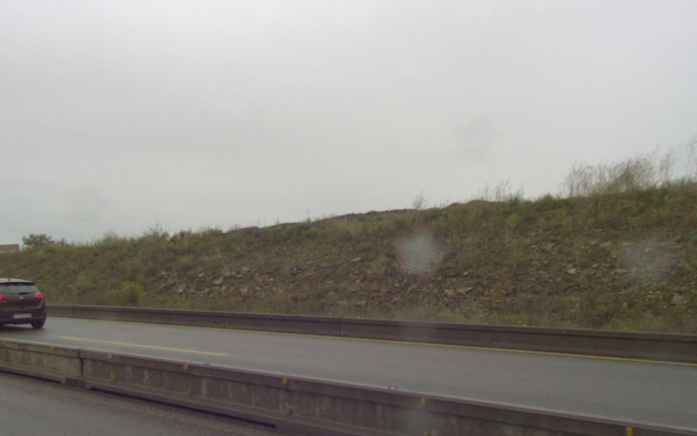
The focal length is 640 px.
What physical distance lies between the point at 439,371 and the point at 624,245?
13167 mm

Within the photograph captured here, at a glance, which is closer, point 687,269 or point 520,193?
point 687,269

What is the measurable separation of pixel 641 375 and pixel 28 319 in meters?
13.4

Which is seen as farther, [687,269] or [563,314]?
[687,269]

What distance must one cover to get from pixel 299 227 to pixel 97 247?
17501 millimetres

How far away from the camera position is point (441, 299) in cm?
2132

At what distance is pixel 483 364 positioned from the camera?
34.4ft

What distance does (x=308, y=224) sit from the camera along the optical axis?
32.6 metres

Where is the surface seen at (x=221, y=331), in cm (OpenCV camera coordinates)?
(-349, 303, 1709)

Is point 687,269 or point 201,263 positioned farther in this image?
point 201,263

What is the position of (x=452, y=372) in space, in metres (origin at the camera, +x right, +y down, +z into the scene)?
(1.56, 2.28, 9.65)

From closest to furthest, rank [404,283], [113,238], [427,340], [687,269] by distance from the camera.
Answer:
[427,340] < [687,269] < [404,283] < [113,238]

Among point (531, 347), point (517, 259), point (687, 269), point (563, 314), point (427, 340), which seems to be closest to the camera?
point (531, 347)

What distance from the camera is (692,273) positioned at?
18195 millimetres

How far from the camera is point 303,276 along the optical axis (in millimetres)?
26564

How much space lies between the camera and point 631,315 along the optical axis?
17.2 meters

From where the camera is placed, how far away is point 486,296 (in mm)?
20606

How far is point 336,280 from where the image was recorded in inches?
989

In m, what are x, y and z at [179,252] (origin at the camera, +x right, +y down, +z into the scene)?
(-9.37, 1.82, 34.47)

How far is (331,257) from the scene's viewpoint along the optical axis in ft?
90.0

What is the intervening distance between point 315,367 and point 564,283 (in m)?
11.9

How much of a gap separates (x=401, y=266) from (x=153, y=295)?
1345cm

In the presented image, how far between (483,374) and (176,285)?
78.3 feet
